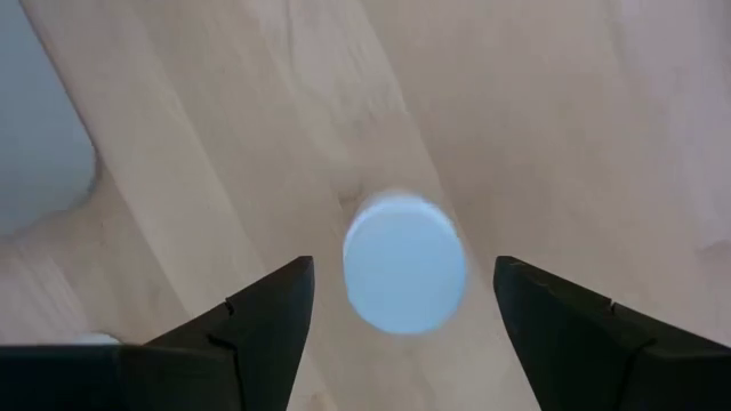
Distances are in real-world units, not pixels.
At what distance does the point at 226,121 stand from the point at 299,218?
2.18 inches

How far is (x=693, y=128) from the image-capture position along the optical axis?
0.161 metres

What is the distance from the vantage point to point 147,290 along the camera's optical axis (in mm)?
180

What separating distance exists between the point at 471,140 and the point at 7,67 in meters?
0.214

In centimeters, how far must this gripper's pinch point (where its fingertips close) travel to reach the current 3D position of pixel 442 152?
7.5

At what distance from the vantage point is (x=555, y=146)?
164 mm

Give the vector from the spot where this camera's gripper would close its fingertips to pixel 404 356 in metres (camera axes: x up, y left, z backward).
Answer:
(-0.055, -0.008, -0.071)

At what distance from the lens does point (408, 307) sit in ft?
0.342

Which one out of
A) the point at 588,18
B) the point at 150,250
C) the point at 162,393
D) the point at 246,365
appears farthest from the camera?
the point at 150,250

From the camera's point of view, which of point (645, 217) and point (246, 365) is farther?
point (645, 217)

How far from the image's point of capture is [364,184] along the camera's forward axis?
16.9 centimetres

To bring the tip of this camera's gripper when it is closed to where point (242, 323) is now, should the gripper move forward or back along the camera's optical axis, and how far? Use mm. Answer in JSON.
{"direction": "back", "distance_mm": 45}

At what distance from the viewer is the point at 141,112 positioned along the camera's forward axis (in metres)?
0.169

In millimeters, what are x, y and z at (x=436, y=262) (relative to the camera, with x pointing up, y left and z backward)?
(-15, -19, -103)

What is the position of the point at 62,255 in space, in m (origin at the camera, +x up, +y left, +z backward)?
(-0.023, 0.149, -0.178)

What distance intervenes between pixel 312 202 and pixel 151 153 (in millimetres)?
79

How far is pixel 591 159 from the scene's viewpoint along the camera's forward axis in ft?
0.539

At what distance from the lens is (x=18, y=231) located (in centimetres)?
17.7

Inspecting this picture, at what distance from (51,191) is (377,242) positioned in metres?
0.171

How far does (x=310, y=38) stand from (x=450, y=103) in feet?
0.225

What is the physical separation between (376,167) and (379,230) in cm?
7.1

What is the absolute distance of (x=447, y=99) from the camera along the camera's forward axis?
16.3 cm

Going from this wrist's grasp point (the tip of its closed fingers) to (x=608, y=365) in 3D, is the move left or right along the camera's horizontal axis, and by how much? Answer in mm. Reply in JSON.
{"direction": "right", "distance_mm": 30}

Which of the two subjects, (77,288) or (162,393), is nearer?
(162,393)

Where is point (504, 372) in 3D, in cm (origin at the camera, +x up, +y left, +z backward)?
(-8.1, -6.7, -17.9)

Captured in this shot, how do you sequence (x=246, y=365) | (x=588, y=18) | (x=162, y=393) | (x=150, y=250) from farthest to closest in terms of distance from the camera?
(x=150, y=250)
(x=588, y=18)
(x=246, y=365)
(x=162, y=393)

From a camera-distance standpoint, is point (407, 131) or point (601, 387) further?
point (407, 131)
